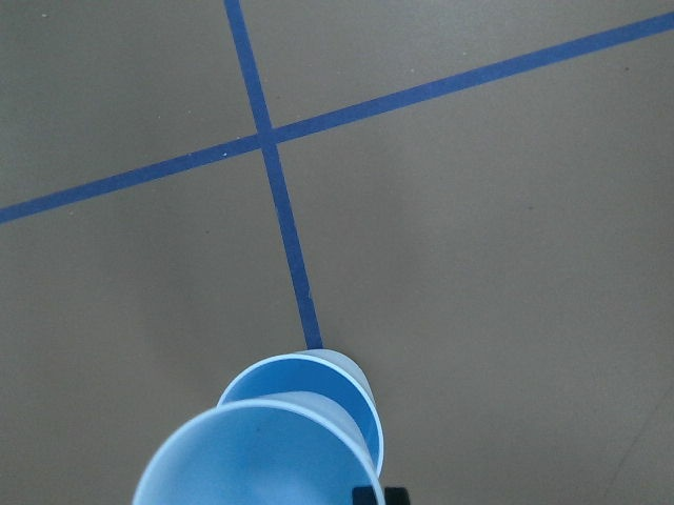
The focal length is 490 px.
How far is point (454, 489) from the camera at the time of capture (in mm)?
285

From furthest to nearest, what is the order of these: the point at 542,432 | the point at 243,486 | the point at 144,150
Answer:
1. the point at 144,150
2. the point at 542,432
3. the point at 243,486

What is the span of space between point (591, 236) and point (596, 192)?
26 millimetres

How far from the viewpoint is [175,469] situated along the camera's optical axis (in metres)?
0.185

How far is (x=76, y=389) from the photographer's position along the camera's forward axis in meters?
0.320

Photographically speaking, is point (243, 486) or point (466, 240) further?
point (466, 240)

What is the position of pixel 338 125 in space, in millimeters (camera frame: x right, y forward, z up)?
(1, 306, 79)

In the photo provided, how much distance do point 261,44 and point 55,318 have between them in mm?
228

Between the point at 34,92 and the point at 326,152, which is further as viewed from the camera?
the point at 34,92

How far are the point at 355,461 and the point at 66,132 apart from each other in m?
0.286

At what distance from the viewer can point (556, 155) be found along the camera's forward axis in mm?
287

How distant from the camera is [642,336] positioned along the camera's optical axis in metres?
0.275

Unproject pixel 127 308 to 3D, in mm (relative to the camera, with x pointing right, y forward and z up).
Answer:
(-137, 319, -38)

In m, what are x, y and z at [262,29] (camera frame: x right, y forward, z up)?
(-0.049, 0.317, 0.144)

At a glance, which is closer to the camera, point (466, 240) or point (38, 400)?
point (466, 240)

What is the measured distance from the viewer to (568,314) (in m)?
0.281

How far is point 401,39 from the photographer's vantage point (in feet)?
0.996

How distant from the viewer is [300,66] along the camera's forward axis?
312 mm

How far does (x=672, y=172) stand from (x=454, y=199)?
0.405 ft

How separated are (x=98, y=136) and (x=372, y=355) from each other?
0.766ft

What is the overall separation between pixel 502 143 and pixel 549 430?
0.170 meters

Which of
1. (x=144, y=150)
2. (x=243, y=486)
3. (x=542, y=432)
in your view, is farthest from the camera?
(x=144, y=150)

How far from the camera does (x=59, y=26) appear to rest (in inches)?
13.28
